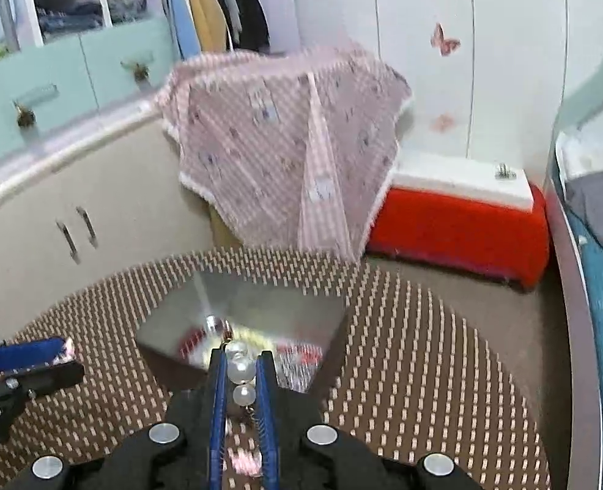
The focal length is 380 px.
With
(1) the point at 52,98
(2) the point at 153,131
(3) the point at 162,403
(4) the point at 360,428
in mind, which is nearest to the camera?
(4) the point at 360,428

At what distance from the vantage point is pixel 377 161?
1.316 m

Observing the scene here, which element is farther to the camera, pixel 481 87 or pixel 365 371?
pixel 481 87

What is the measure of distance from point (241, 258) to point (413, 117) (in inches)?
52.37

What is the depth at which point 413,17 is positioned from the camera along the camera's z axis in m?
1.276

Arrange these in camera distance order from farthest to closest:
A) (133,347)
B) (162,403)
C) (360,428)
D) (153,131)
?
(153,131)
(133,347)
(162,403)
(360,428)

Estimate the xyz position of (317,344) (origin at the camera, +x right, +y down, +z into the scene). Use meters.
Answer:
(0.015, 0.085, 0.320)

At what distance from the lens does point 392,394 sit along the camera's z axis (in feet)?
0.934

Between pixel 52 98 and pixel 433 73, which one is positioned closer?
pixel 52 98

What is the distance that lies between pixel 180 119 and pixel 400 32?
96.4cm

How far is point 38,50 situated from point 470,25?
4.805 ft

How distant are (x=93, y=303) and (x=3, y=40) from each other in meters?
0.908

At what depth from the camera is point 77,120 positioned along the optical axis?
86.0 centimetres

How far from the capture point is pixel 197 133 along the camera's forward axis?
1.087 metres

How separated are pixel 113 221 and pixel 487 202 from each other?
1.239 metres

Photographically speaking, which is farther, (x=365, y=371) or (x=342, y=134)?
(x=342, y=134)

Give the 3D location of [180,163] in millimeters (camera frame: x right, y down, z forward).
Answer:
(-371, -259, 1124)

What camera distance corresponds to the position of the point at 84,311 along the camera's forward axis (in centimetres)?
38.5

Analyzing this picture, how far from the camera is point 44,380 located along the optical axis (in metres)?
0.167

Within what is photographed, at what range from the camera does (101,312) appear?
1.259ft

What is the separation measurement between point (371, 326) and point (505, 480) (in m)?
0.190

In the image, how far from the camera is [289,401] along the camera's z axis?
0.301ft

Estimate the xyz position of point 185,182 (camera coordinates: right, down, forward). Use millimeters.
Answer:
(-360, -200, 1142)
